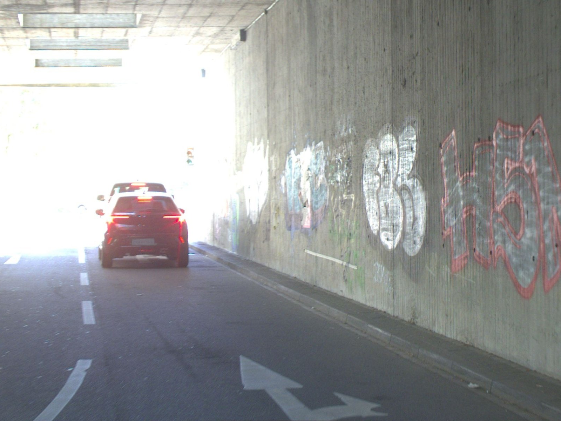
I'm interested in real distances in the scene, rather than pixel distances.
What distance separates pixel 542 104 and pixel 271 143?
14.2m

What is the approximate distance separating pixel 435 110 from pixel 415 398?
3.95m

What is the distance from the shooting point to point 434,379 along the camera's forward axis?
34.2ft

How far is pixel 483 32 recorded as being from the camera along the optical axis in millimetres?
10978

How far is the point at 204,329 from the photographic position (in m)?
14.1

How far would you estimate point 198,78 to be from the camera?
3539cm

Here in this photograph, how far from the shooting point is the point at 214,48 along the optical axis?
28254 mm

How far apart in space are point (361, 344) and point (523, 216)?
3.31 metres

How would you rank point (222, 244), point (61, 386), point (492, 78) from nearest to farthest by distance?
point (61, 386) → point (492, 78) → point (222, 244)

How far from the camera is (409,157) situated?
44.2 ft

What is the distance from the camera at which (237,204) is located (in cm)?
2894

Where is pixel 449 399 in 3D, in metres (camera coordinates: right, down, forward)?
(1.32, 1.46, 9.37)

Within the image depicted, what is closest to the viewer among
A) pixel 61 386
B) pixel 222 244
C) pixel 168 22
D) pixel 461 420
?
pixel 461 420

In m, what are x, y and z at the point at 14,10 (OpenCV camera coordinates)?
(-4.77, -3.56, 21.52)

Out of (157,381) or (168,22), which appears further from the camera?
(168,22)

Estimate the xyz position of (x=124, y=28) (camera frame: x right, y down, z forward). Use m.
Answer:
(-3.22, -3.72, 24.79)

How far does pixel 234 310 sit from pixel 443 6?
5948mm

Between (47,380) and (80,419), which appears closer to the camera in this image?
(80,419)

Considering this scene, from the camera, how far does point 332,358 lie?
38.3 feet

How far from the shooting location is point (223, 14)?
22.7 meters

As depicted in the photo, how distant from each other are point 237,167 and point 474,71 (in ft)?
58.9

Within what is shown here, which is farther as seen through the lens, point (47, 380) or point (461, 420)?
point (47, 380)

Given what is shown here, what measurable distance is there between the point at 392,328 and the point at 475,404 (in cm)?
429
